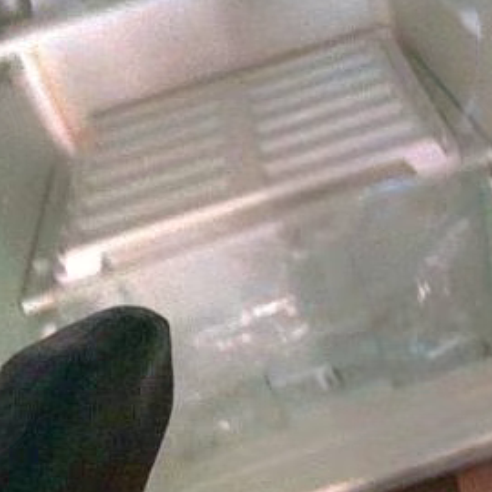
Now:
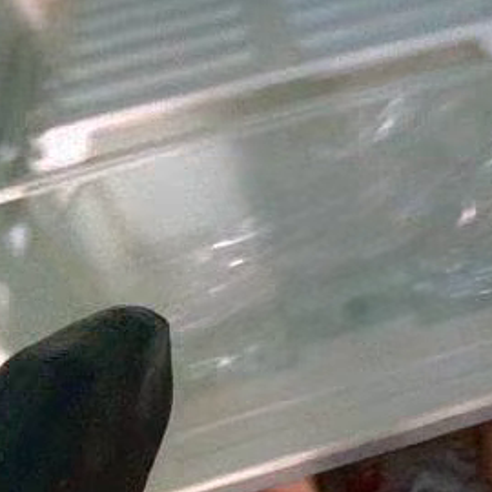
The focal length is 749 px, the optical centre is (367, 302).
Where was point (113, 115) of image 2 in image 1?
[117, 239]
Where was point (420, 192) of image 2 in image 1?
[378, 278]
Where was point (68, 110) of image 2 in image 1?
[87, 231]
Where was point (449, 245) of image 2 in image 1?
[410, 319]
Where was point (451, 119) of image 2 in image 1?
[395, 220]
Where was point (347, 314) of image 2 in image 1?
[329, 381]
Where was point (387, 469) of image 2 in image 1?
out of view
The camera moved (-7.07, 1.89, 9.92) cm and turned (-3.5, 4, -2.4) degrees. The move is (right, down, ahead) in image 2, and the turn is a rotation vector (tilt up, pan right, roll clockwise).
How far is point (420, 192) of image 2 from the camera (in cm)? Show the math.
Same point in image 1: (378, 278)
Lens distortion: small
Corrected for the turn = (378, 278) rotated by (3.5, -4, 2.4) degrees = (328, 231)
Parallax in x = 328 - 420 = -92 px
Pixels from centre = 328 - 367 = -39 px
Depth = (focal length · move right - pixels from centre · move ahead) / parallax = (749 · (-7.07) - (-39) · 9.92) / (-92) = (-5295.43 - (-386.88)) / (-92) = -4908.55 / (-92) = 53.4 cm
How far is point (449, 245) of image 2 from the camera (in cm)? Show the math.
Same point in image 1: (410, 319)
Lens distortion: small
Corrected for the turn = (410, 319) rotated by (3.5, -4, 2.4) degrees = (358, 274)
Parallax in x = 358 - 449 = -91 px
Pixels from centre = 358 - 367 = -9 px
Depth = (focal length · move right - pixels from centre · move ahead) / parallax = (749 · (-7.07) - (-9) · 9.92) / (-91) = (-5295.43 - (-89.28)) / (-91) = -5206.15 / (-91) = 57.2 cm
